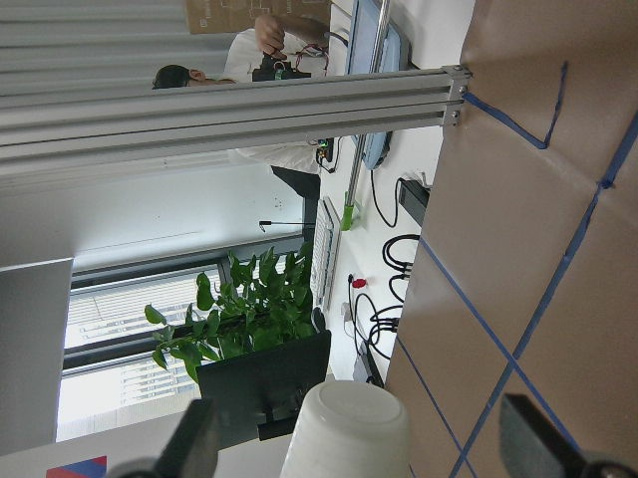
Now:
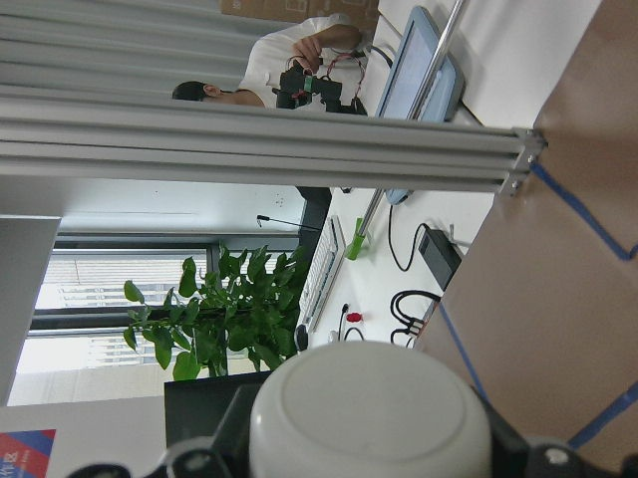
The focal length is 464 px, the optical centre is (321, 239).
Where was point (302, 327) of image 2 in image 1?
[317, 309]
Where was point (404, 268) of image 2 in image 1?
[392, 224]
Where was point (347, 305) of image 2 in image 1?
[351, 274]
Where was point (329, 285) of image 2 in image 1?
[333, 262]
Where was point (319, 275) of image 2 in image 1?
[322, 254]
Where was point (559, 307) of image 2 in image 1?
[506, 205]
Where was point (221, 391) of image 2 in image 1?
[252, 364]
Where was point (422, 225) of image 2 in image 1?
[398, 180]
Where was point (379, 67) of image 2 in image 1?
[339, 50]
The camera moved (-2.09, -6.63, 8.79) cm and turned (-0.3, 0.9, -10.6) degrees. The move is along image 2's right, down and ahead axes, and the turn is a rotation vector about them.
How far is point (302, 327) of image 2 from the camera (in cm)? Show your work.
Match in image 1: (317, 309)
Lens distortion: small
Without the rotation = (317, 309) rotated by (0.3, -0.9, 10.6) degrees = (297, 304)
Disparity in y = 304 - 327 = -23 px
Pixels from centre = 304 - 239 = 65 px
Depth = (focal length * move down - pixels from centre * move ahead) / disparity = (464 * (-6.63) - 65 * 8.79) / (-23) = (-3076.32 - 571.35) / (-23) = -3647.67 / (-23) = 158.6 cm
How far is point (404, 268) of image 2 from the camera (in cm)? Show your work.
Match in image 1: (392, 224)
Lens distortion: small
Without the rotation = (392, 224) rotated by (0.3, -0.9, 10.6) degrees = (386, 234)
Disparity in y = 234 - 268 = -34 px
Pixels from centre = 234 - 239 = -5 px
Depth = (focal length * move down - pixels from centre * move ahead) / disparity = (464 * (-6.63) - (-5) * 8.79) / (-34) = (-3076.32 - (-43.95)) / (-34) = -3032.37 / (-34) = 89.2 cm
